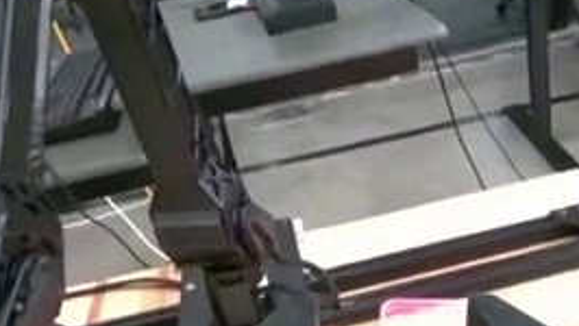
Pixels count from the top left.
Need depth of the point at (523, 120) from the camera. 2.96 m
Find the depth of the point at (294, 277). 0.67 m
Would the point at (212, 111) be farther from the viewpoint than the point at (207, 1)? No
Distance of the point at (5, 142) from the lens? 0.36 m
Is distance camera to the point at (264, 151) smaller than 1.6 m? No
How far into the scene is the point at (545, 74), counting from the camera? 2.75 m
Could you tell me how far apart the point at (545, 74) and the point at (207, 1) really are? 1.82 m
